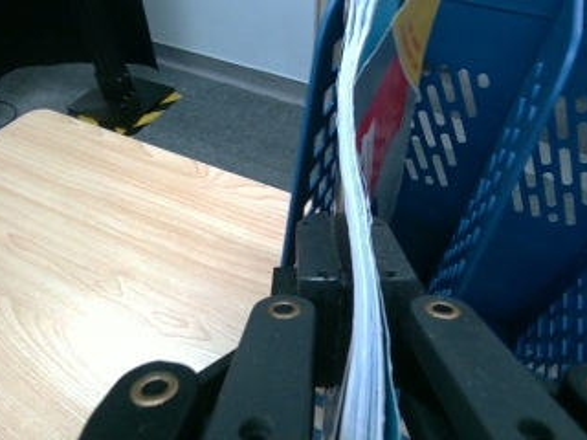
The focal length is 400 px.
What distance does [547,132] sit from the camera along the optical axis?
0.22 m

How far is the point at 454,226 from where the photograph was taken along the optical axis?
0.957ft

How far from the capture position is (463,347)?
60mm

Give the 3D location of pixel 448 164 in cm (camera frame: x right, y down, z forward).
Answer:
(10.2, -3.7, 26.0)

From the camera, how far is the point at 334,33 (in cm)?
15.5

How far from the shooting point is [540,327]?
0.29m

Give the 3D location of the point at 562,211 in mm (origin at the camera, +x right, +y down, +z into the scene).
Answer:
(171, -5, 247)

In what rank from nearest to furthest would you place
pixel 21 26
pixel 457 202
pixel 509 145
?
pixel 509 145 → pixel 457 202 → pixel 21 26

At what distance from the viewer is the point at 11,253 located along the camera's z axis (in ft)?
1.34

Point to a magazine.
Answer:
(365,303)

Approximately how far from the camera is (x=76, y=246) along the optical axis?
41.2 cm

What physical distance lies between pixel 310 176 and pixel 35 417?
29.3cm

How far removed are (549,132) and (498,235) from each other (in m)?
0.09

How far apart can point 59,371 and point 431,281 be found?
312 mm

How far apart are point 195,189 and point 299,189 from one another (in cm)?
30.2

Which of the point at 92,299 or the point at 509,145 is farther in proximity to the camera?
the point at 92,299

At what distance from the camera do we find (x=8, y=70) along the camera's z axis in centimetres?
144.9

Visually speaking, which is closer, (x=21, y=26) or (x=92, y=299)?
(x=92, y=299)
